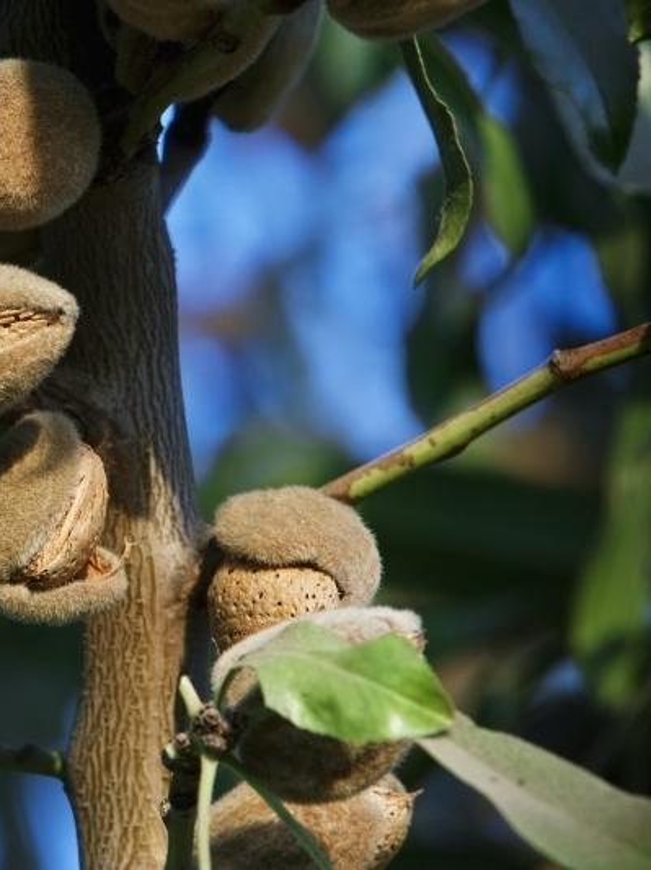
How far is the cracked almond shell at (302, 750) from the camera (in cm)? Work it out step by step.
Edge pixels: (229, 651), (421, 651)
Physical size ≈ 3.4 cm
Size in pixels = 421 - 229 = 192 px
Focal length ≈ 5420 px
Distance = focal length × physical size / size in pixels = 5420 × 3.4 / 192 = 96.0 cm
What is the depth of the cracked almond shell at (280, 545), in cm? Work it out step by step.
Edge pixels: (211, 576), (382, 575)
Physical size ≈ 3.1 cm
Size in pixels = √((382 - 211)² + (576 - 575)²) = 171 px
Distance = focal length × physical size / size in pixels = 5420 × 3.1 / 171 = 98.3 cm
